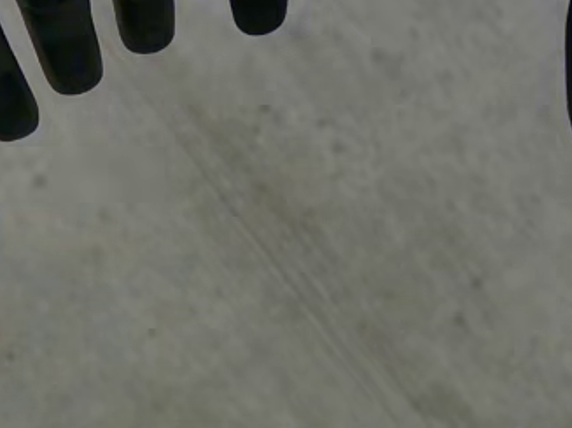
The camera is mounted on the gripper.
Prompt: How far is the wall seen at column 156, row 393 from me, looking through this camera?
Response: 0.590 meters.

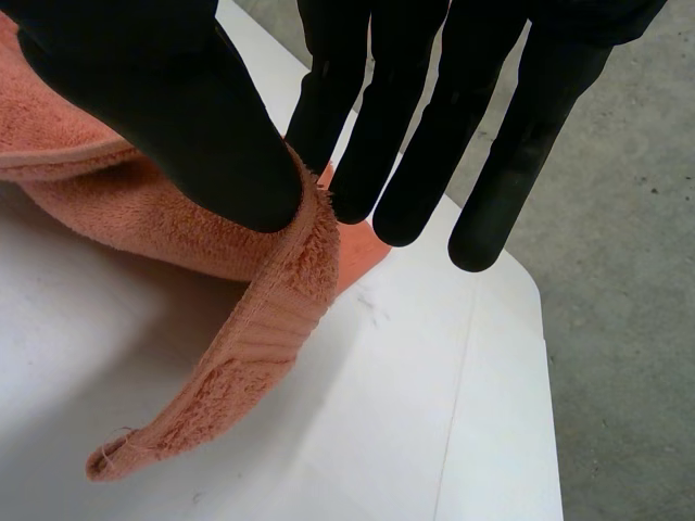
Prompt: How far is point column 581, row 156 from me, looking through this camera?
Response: 0.614 meters.

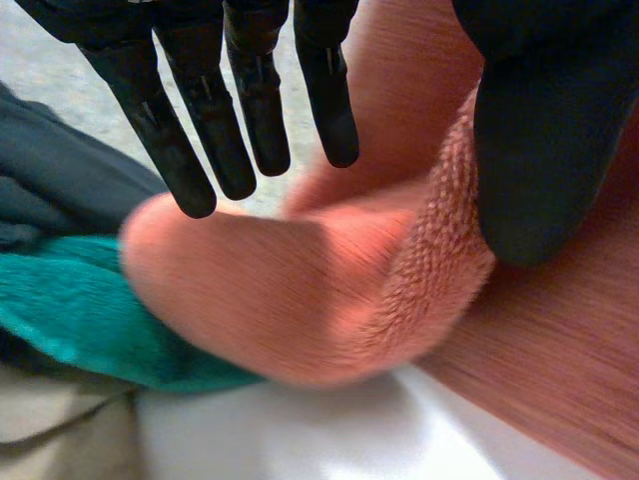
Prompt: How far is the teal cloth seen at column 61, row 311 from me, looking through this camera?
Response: 0.157 meters.

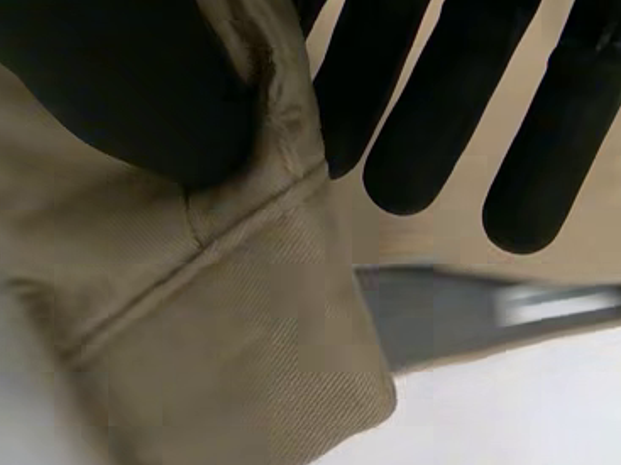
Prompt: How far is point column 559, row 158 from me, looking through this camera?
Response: 0.121 meters.

